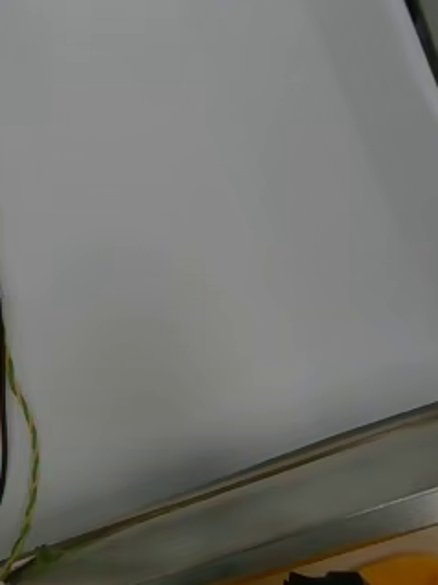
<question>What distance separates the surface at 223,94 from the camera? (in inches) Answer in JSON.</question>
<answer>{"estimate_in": 8.3}</answer>
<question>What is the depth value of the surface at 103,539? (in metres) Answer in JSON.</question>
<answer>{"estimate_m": 0.249}</answer>
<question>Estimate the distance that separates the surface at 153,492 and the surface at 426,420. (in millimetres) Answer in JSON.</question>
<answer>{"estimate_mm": 92}</answer>
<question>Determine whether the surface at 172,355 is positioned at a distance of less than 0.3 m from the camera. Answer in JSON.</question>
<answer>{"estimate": true}</answer>
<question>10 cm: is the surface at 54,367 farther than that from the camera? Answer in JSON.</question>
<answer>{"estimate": true}</answer>
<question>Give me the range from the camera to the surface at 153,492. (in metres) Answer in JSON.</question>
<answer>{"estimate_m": 0.253}</answer>
